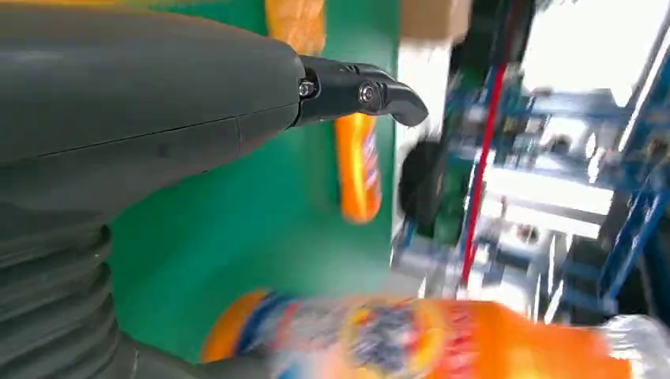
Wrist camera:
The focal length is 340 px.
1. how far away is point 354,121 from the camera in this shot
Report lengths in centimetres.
53.5 cm
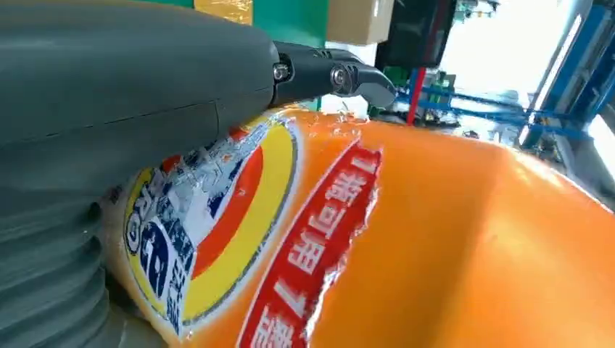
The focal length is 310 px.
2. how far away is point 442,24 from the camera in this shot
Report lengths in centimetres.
165.6 cm
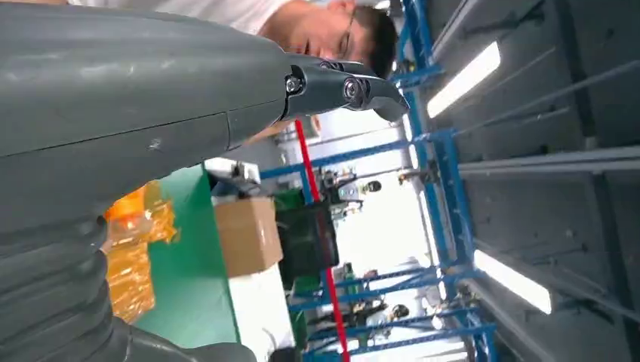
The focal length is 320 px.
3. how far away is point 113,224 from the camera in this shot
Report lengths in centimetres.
48.0 cm
